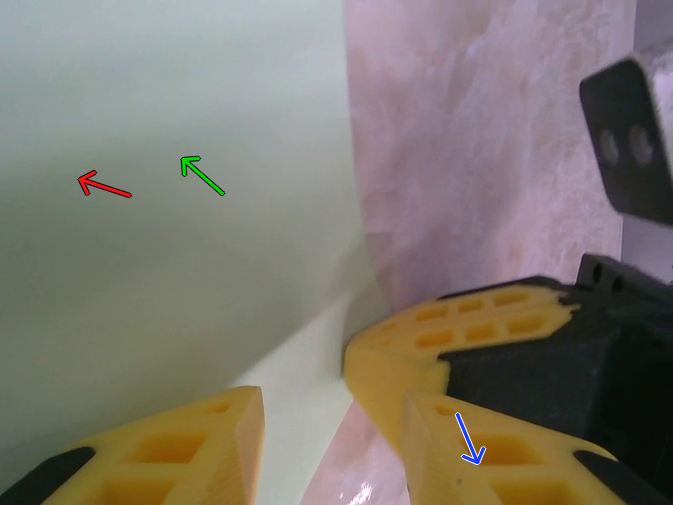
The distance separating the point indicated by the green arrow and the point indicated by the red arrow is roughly 2.0cm.
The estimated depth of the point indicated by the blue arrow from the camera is 7.1cm.
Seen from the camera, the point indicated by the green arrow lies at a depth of 8.4cm.
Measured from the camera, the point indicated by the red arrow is 7.2cm away.
